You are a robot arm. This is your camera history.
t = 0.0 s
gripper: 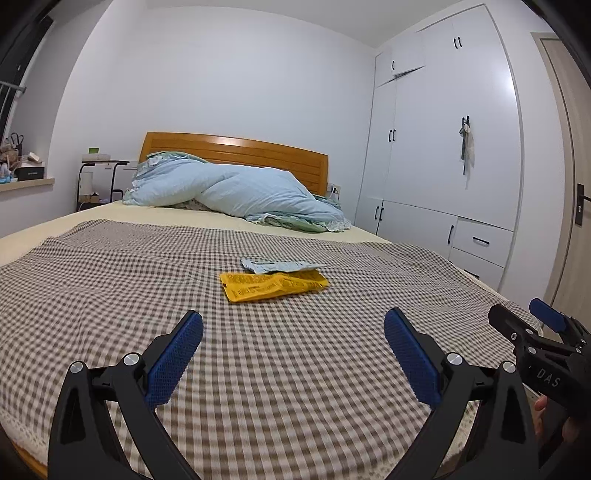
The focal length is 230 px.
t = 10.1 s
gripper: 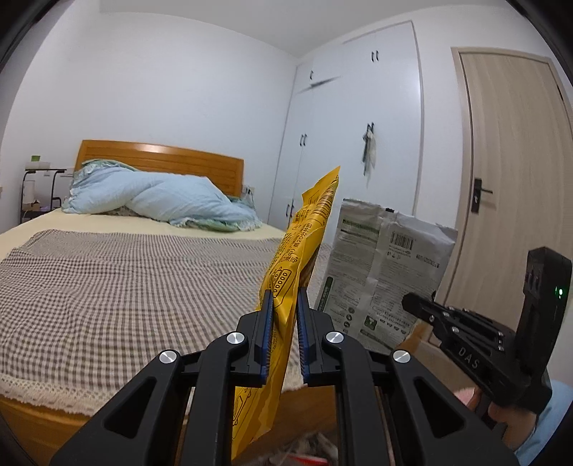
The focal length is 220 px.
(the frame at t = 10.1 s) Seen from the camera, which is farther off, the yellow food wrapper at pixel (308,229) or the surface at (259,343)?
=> the yellow food wrapper at pixel (308,229)
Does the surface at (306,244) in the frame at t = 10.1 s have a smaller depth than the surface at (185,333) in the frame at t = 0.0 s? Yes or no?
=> no
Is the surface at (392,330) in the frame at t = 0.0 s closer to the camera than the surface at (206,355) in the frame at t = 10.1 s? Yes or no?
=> no
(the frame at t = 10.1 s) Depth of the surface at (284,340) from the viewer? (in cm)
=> 10.4 cm
